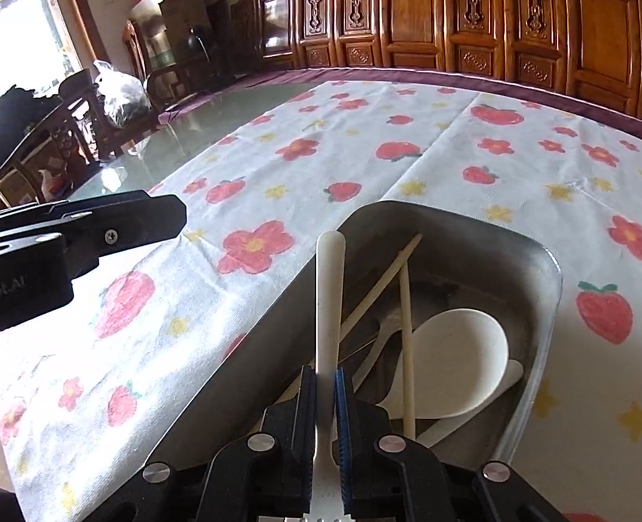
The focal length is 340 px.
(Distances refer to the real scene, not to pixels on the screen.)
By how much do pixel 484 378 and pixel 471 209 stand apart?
6.58 inches

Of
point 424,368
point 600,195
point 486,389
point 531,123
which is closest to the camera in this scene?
point 486,389

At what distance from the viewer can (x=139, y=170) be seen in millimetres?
537

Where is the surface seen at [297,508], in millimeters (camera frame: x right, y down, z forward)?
(-6, 55, 61)

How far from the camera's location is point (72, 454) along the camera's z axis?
16.5 cm

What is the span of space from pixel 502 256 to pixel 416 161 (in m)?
0.196

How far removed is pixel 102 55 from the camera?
4.649 ft

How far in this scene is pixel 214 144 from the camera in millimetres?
508

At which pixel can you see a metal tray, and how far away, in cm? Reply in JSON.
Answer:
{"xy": [543, 309], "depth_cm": 14.7}

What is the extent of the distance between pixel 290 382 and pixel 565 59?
3.996ft

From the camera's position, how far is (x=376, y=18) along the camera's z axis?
107.7 cm

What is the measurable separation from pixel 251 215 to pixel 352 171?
0.113 metres

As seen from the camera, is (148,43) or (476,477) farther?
(148,43)

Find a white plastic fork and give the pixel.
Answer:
(328, 298)

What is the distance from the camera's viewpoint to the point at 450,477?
0.218 feet

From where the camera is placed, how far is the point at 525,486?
0.176ft

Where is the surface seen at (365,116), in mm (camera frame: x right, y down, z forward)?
(65, -213, 458)

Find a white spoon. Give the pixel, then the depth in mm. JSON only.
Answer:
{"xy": [453, 358], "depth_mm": 151}

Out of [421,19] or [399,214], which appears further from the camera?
[421,19]

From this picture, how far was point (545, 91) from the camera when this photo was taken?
0.786 meters
